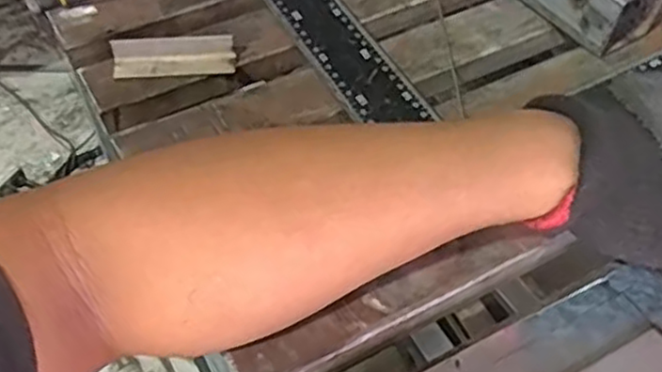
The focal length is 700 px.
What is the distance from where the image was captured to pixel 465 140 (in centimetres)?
33.4

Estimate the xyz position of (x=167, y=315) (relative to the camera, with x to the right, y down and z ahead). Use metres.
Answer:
(-0.075, 0.060, 0.320)

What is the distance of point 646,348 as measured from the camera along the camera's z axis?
1.143ft

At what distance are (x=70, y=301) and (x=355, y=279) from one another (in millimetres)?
134

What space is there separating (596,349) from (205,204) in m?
0.208

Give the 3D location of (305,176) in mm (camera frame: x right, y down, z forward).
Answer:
(-12, -4, 327)

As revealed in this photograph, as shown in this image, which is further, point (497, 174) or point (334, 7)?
point (334, 7)

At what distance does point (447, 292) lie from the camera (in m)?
0.376

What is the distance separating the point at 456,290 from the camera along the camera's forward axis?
37.9 centimetres

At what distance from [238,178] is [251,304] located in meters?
0.059

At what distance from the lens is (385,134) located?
13.46 inches

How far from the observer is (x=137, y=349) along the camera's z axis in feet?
1.103

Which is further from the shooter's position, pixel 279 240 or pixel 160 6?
pixel 160 6

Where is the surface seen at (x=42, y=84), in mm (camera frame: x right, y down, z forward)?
(-712, -250, 1753)

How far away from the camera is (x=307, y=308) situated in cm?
34.2

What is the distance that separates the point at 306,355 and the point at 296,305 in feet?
0.108

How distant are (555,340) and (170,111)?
0.296m

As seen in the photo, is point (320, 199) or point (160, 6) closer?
point (320, 199)

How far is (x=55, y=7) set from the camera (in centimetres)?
54.0

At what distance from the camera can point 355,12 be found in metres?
0.534

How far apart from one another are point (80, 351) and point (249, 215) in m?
0.105
